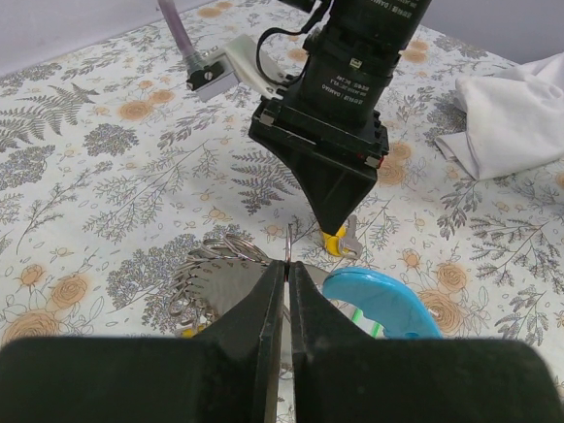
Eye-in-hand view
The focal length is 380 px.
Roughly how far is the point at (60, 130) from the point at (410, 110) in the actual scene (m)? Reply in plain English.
I get 0.432 metres.

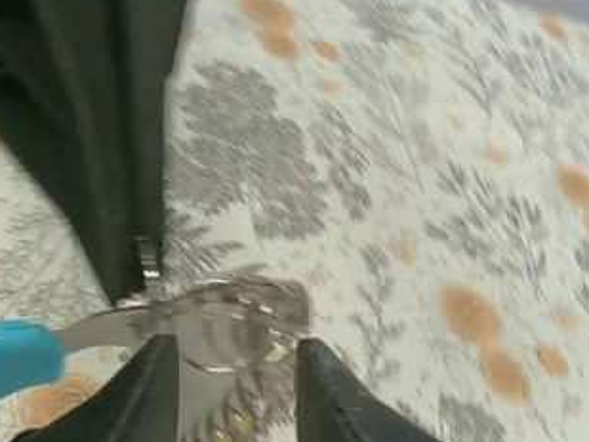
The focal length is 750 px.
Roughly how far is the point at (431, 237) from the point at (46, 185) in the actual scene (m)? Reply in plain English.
I get 0.324 metres.

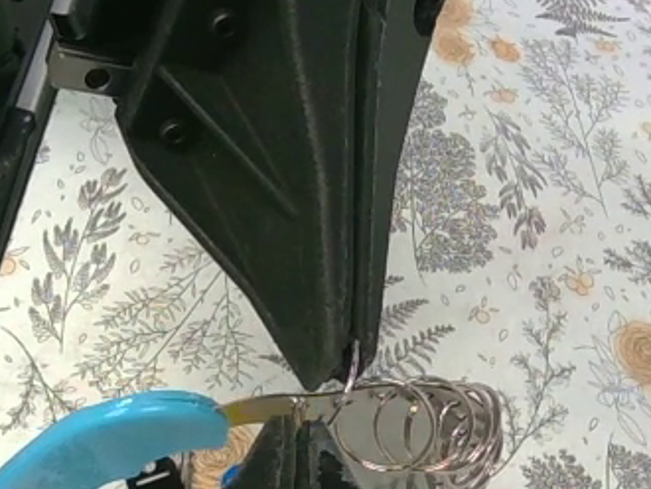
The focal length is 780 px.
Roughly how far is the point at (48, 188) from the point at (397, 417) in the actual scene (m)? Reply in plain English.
I get 0.277 metres.

